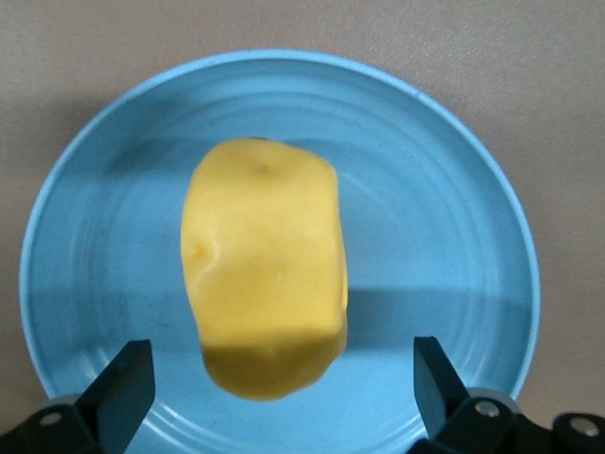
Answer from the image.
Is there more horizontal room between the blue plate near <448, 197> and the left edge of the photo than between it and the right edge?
Yes

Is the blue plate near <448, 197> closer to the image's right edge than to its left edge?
Yes

